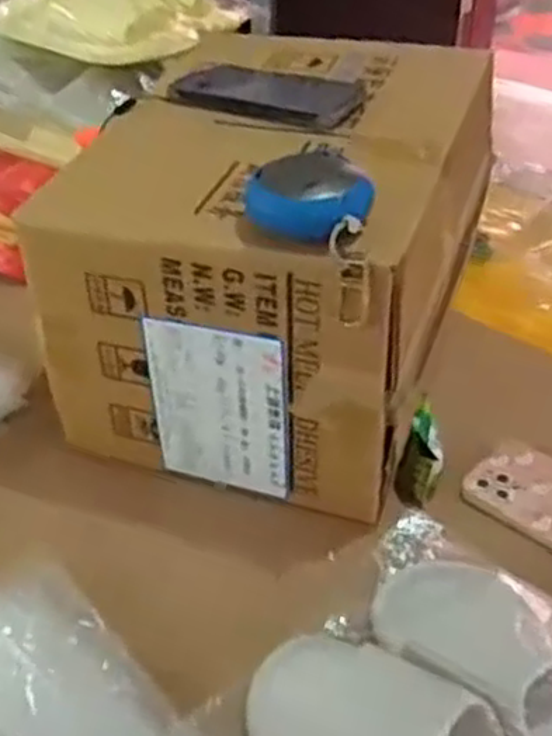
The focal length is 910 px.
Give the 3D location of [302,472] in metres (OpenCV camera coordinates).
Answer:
(0.020, 0.080, 0.705)

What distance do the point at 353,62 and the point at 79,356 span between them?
369 mm

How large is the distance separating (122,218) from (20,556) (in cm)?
29.2

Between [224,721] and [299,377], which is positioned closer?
[224,721]

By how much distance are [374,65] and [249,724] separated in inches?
22.00

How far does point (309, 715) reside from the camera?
56.5 centimetres

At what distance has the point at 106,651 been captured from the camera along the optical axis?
0.61 meters

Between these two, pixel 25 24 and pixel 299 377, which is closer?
pixel 299 377

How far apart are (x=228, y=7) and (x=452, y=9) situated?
1.93 m

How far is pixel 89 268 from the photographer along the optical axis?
2.110 ft

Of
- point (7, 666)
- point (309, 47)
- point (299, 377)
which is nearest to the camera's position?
point (7, 666)

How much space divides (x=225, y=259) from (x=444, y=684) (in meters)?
0.30

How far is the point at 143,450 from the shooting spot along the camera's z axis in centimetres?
74.8

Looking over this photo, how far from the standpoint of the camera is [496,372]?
3.584 ft

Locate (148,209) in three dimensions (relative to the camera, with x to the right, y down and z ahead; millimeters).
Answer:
(-90, -111, 630)

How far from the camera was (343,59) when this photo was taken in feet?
2.72

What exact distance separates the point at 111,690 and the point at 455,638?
8.67 inches

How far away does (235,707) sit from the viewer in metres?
0.58

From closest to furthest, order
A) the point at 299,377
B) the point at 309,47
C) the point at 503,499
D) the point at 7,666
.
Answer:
the point at 7,666 < the point at 299,377 < the point at 503,499 < the point at 309,47

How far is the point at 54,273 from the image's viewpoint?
652 millimetres

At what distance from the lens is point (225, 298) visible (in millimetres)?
617

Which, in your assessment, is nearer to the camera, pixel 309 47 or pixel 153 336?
pixel 153 336

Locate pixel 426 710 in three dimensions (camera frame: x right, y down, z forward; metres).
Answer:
(0.086, 0.199, 0.547)
